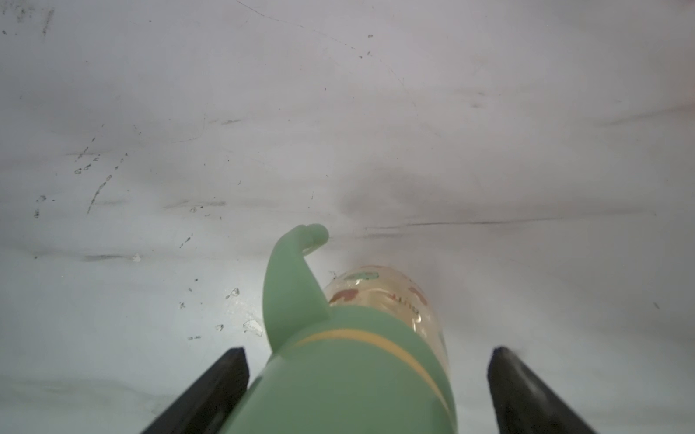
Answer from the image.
Relative to the camera, the spot at pixel (487, 230) sits at a depth of 17.1 centimeters.
Relative to the camera, the spot at pixel (563, 136) sits at a depth of 16.4 centimeters.
Relative to the camera, the spot at pixel (215, 345) sits at a depth of 20.2 centimeters.
Relative to the camera, the spot at pixel (470, 401) sits at a depth of 17.2 centimeters.
Relative to the camera, the spot at pixel (500, 226) sits at a depth of 17.0 centimeters.
Relative to the camera, the spot at pixel (102, 88) sits at a depth of 22.1 centimeters.
The Euclidean distance from the spot at pixel (470, 401) to the spot at pixel (215, 345) measures 16.2 centimeters.
From where the picture was taken, the spot at pixel (176, 177) is about 20.9 centimeters away.
